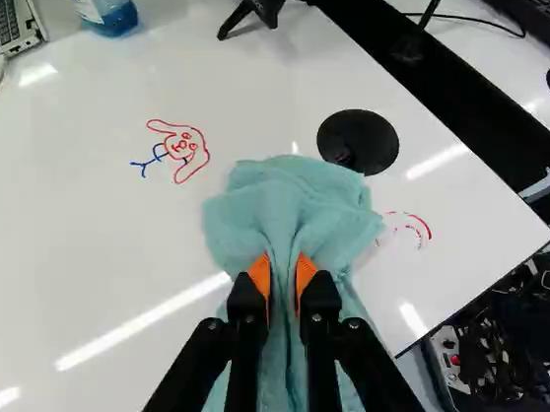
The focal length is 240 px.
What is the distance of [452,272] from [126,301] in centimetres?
29.2

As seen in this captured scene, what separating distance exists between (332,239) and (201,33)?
352mm

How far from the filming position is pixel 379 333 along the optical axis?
0.18m

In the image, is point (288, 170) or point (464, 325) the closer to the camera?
point (288, 170)

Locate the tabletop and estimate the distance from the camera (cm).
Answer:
[84,255], 22.6 cm

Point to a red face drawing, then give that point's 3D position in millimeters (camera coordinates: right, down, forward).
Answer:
(181, 148), at (-105, -64, 274)

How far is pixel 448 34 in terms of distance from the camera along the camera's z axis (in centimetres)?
32.1

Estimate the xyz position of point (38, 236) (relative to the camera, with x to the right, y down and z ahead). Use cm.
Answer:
(-23.9, 3.1, 23.7)

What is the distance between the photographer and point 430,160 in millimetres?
250

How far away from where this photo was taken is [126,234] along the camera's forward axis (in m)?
0.23

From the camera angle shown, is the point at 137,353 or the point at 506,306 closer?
the point at 137,353

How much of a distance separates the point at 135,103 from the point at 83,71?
0.11m

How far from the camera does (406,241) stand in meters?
0.21

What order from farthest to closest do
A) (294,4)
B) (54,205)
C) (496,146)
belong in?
1. (294,4)
2. (496,146)
3. (54,205)

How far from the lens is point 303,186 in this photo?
0.708 feet

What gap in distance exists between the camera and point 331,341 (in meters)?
0.11

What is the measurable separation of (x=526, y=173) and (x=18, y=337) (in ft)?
1.86

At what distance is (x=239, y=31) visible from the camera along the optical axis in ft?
1.16

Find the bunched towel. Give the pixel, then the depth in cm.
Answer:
[291,200], 20.0 cm

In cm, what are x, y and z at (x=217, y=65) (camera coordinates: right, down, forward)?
(-7.6, -18.4, 32.7)

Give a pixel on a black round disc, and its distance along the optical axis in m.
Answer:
[358,141], 0.263 m
